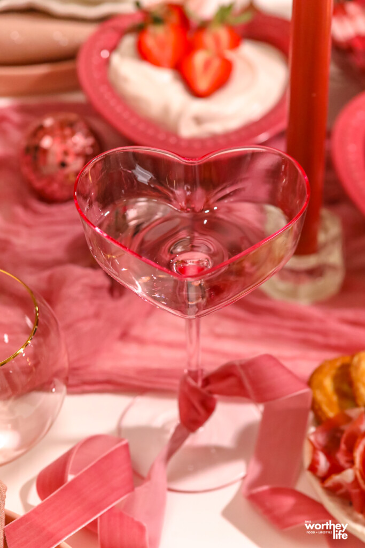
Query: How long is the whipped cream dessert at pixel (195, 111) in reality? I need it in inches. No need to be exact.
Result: 5 in
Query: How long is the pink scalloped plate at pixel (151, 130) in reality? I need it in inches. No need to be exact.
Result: 6 in
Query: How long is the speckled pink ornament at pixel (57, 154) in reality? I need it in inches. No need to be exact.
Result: 2 in
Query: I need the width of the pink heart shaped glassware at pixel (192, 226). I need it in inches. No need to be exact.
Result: 4 in
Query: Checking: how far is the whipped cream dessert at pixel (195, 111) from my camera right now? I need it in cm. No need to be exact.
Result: 63 cm
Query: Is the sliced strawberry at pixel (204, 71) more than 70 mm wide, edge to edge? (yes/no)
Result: no
